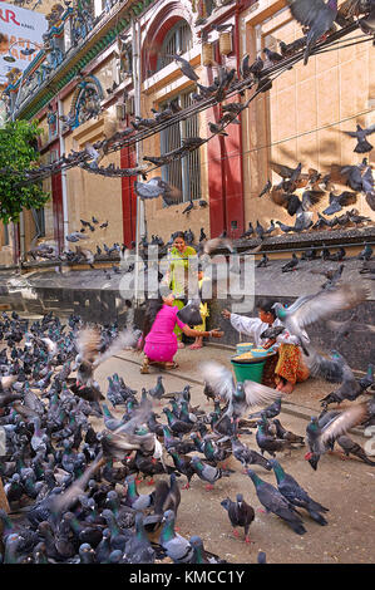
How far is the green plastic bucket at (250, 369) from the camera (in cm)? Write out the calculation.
Endpoints: (230, 362), (265, 362)
Real span ≈ 39.3 cm
Span in the image = 265 − 230 = 35 px
Focal length ≈ 450 px
Depth = focal length × real span / span in the image = 450 × 39.3 / 35 = 505.3 cm
